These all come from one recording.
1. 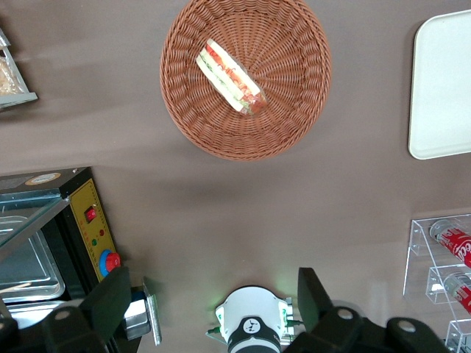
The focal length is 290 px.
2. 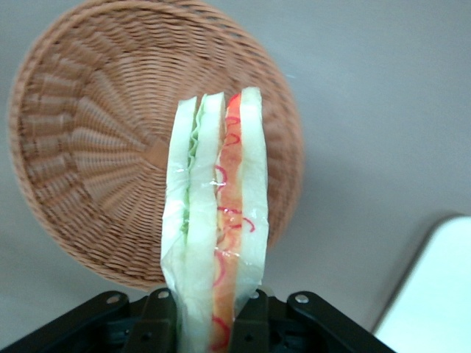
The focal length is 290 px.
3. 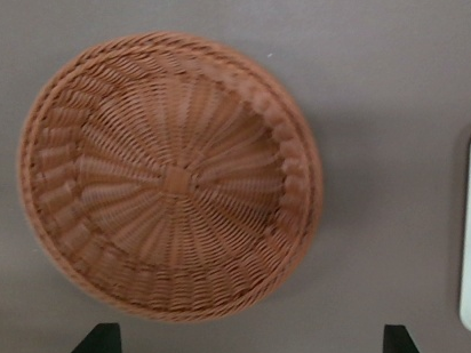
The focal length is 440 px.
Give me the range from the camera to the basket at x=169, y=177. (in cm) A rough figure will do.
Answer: 49 cm
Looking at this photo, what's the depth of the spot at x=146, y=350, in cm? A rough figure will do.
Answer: 56 cm
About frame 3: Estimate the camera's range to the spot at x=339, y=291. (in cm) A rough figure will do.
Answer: 52 cm
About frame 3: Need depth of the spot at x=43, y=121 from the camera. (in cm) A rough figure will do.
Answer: 43 cm
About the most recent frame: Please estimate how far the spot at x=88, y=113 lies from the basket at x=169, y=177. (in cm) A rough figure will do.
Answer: 10 cm
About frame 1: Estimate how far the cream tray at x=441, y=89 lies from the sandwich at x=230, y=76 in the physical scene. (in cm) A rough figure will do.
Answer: 42 cm
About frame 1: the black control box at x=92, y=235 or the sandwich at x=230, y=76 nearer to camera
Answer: the sandwich
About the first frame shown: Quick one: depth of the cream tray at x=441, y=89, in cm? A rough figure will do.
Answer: 55 cm
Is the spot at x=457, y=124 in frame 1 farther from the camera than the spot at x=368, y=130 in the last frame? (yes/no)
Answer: yes
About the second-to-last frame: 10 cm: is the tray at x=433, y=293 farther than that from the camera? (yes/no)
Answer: yes
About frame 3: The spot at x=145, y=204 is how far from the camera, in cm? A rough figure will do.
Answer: 50 cm
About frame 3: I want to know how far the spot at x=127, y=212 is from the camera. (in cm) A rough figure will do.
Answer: 50 cm
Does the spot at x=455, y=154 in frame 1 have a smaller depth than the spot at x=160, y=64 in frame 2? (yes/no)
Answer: no
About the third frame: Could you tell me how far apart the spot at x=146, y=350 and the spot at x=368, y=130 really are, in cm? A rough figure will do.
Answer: 38 cm
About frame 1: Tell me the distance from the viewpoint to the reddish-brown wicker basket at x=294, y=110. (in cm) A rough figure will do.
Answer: 54 cm
